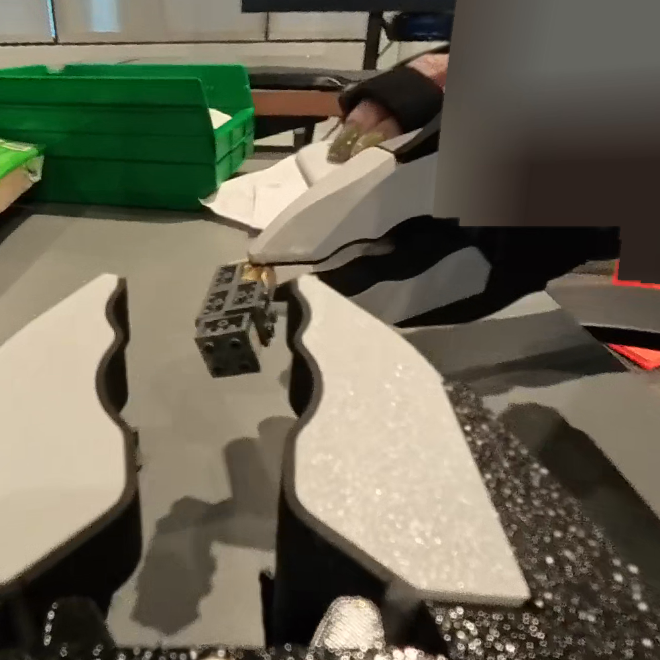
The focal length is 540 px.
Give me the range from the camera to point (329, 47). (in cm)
383.3
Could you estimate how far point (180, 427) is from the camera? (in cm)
24.9
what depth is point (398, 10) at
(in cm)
261.1
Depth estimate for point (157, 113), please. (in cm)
48.7
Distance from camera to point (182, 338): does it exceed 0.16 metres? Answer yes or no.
Yes.
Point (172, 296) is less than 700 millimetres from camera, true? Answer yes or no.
Yes.
